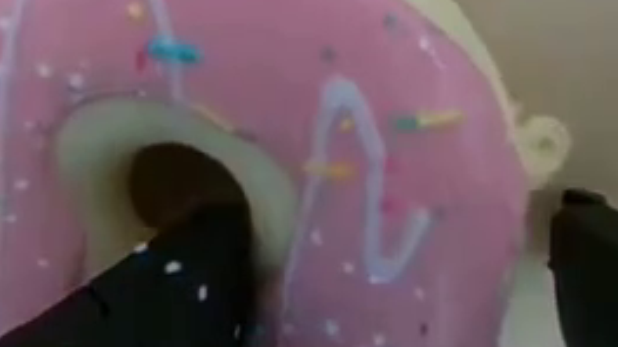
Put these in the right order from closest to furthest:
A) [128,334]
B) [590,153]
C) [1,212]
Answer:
1. [128,334]
2. [1,212]
3. [590,153]

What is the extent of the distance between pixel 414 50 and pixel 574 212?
3.4 centimetres

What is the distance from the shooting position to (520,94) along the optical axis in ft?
0.351

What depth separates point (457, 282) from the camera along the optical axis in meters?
0.090

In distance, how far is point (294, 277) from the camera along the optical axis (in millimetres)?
91

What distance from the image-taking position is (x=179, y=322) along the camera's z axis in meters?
0.075

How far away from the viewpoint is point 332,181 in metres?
0.085

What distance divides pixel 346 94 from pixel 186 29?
0.72 inches

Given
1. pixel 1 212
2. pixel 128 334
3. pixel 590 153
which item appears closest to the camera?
pixel 128 334

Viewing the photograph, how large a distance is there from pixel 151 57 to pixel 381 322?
1.60 inches

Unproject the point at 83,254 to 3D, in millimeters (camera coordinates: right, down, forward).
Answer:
(-27, 10, 94)

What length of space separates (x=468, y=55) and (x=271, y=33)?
23mm

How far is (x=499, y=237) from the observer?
0.294 ft

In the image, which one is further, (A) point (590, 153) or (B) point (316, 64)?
(A) point (590, 153)

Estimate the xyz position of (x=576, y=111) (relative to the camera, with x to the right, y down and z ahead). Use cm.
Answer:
(3.8, -0.9, 10.8)

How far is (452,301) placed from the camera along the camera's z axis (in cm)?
9.1

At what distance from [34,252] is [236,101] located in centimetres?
3.1

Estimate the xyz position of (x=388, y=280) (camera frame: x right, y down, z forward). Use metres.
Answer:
(0.009, 0.012, 0.090)

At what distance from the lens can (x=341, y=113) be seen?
82 millimetres

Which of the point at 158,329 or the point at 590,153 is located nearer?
the point at 158,329

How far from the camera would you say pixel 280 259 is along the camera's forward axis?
90mm

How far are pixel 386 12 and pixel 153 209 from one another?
4.2cm
